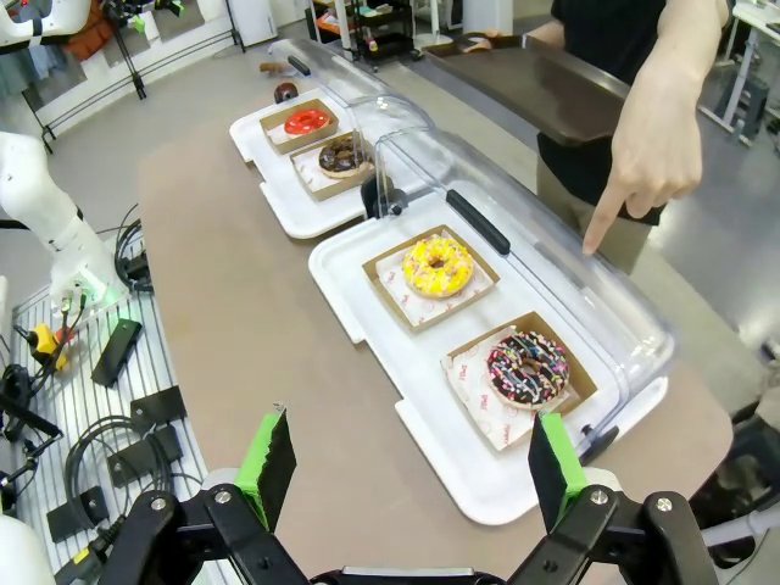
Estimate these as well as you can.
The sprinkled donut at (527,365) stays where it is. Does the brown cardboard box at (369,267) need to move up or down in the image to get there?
down

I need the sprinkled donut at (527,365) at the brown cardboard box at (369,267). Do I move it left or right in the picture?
left

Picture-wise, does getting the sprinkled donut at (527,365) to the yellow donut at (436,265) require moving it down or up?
up

